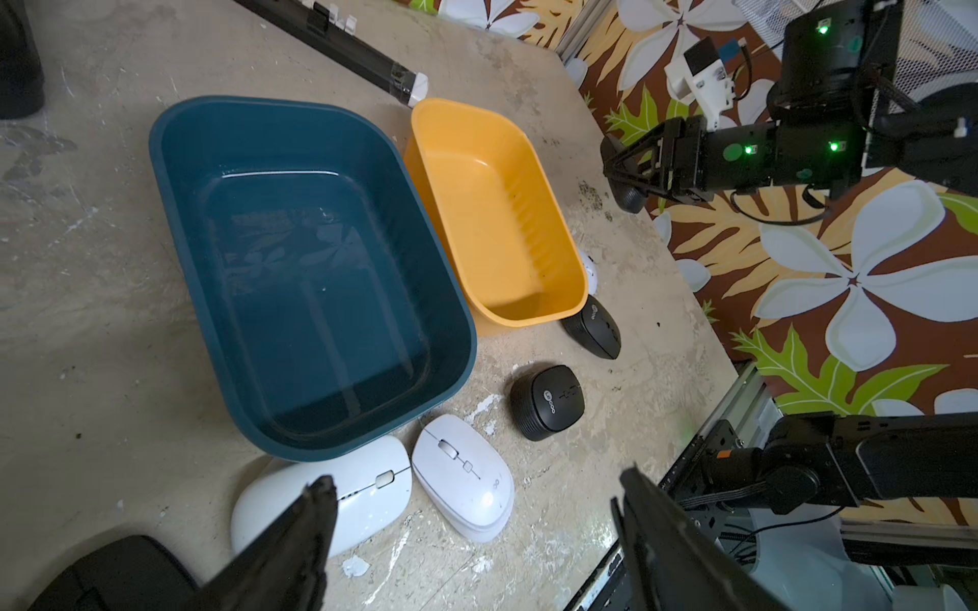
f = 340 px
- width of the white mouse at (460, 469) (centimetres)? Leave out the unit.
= 5.9
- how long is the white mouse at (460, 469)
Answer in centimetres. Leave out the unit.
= 9.4
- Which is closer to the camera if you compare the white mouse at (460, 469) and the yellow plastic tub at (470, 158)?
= white mouse
